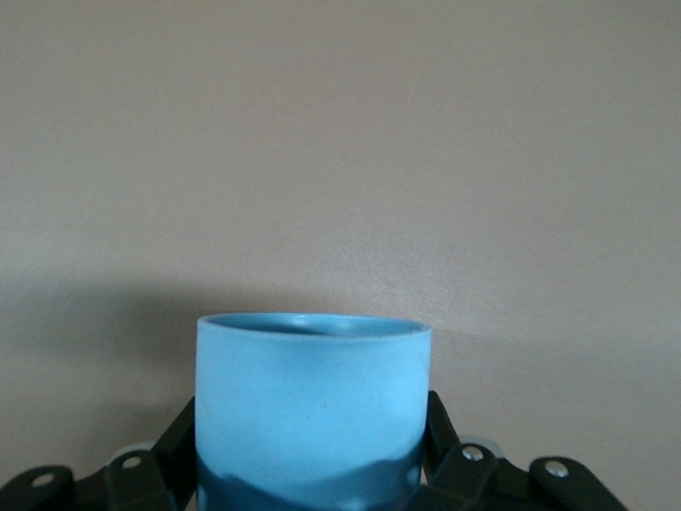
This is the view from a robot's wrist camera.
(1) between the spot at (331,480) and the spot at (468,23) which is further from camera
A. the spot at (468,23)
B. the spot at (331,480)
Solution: A
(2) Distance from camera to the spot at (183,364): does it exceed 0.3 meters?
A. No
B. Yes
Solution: A
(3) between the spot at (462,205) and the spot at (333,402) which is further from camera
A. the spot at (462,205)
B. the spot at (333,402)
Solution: A
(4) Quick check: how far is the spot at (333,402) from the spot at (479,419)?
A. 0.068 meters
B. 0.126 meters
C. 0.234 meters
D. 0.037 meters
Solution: B
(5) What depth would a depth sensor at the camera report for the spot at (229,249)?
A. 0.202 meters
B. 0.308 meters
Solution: A
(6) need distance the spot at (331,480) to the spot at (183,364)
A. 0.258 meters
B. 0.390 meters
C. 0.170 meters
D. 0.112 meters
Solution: D
